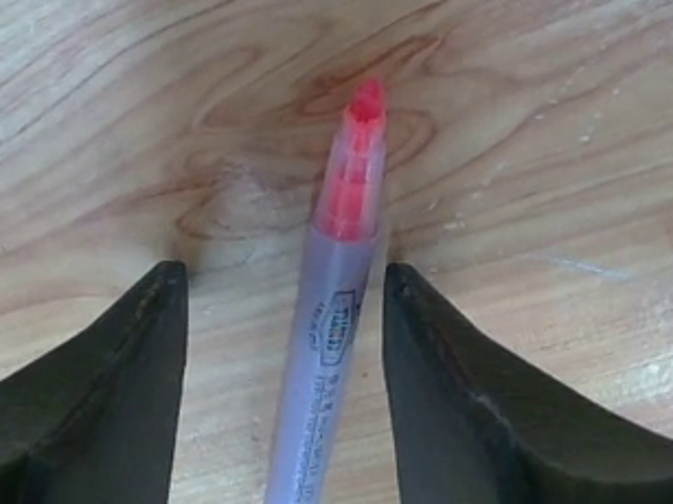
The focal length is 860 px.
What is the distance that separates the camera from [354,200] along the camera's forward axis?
5.11 inches

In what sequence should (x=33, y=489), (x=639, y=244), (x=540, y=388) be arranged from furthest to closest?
(x=639, y=244) → (x=540, y=388) → (x=33, y=489)

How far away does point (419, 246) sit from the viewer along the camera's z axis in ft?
0.483

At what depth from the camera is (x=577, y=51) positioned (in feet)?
0.409

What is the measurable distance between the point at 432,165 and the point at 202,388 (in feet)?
0.219

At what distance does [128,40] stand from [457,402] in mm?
72

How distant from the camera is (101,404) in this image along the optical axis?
86mm

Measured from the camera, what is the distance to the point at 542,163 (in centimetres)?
13.7

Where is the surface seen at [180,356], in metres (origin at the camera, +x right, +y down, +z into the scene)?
(-0.025, 0.016, 0.136)

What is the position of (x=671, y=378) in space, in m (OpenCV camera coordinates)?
(0.064, 0.024, 0.168)

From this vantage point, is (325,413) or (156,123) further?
(325,413)

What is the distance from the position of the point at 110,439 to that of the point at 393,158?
70 millimetres

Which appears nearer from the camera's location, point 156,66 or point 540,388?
point 540,388

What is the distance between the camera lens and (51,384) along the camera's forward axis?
91 millimetres

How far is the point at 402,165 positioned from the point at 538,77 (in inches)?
0.99

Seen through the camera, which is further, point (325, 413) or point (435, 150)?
point (325, 413)

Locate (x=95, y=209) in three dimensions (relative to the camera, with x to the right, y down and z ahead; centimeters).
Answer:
(-4.1, -0.7, 14.2)

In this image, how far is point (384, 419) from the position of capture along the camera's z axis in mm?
175

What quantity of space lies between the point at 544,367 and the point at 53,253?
9.3 centimetres

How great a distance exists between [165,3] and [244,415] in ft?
0.290

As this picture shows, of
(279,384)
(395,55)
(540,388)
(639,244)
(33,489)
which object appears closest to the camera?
(33,489)

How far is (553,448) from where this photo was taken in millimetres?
76

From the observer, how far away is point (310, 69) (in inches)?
4.96
